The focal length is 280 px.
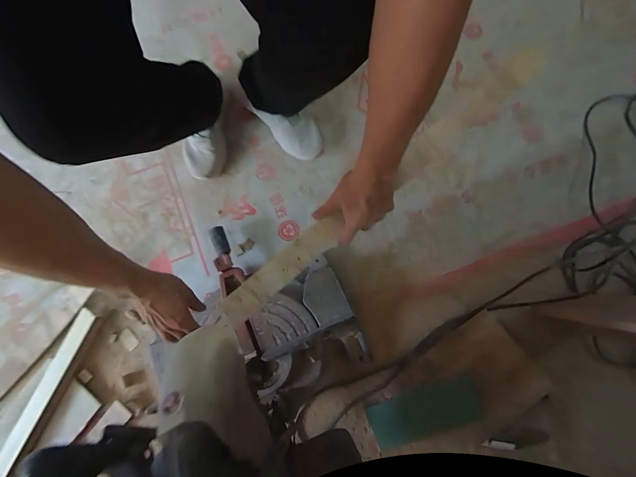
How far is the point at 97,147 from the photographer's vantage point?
1.381 ft

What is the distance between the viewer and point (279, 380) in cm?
56.6

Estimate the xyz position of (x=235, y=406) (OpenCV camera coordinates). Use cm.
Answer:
(-9.5, 19.4, 32.5)

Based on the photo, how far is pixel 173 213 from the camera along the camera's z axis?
0.730m

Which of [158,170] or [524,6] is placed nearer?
[158,170]

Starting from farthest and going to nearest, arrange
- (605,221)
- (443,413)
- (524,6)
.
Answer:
(524,6) > (605,221) > (443,413)

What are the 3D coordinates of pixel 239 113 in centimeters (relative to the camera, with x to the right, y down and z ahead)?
(-21.3, -34.1, 76.8)

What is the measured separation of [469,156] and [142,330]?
0.944 m

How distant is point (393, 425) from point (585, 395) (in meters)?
0.487

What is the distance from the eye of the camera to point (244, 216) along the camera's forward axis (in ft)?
2.388

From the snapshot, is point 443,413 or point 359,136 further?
point 359,136

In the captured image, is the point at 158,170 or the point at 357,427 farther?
the point at 158,170

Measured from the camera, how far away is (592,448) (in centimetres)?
67.5

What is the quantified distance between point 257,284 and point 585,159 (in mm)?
900

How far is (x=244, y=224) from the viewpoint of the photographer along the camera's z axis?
28.48 inches

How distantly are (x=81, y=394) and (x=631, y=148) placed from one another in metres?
1.528

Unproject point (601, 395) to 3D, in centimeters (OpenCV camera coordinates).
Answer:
(68.1, 37.8, 67.7)

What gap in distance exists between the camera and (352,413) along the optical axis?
2.127ft

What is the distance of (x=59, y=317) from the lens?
65.4 centimetres

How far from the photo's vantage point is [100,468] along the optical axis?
266mm

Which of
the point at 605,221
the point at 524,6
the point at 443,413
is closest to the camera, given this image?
the point at 443,413

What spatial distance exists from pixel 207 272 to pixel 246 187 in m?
0.237

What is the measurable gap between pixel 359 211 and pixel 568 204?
661 millimetres
